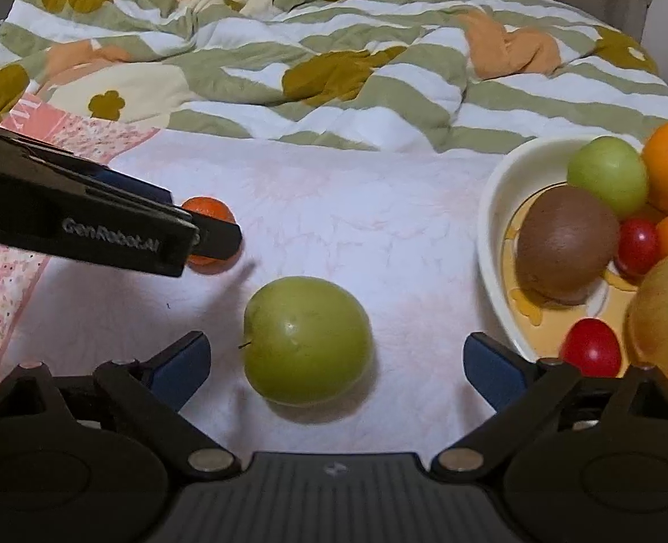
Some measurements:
### Camera-wise, the point at (x=312, y=428) or the point at (x=517, y=444), which is closer?
The point at (x=517, y=444).

### Please tell me the depth of the point at (x=7, y=196) as seen from the camera.
3 inches.

### From the camera's point of view, is the point at (x=124, y=54) or the point at (x=126, y=295) farther away?
The point at (x=124, y=54).

### In terms of distance to the camera, which is greater: the point at (x=461, y=289) or the point at (x=359, y=38)?
The point at (x=359, y=38).

### Using depth, how far is the point at (x=126, y=295) from the point at (x=517, y=444)?
9 inches.

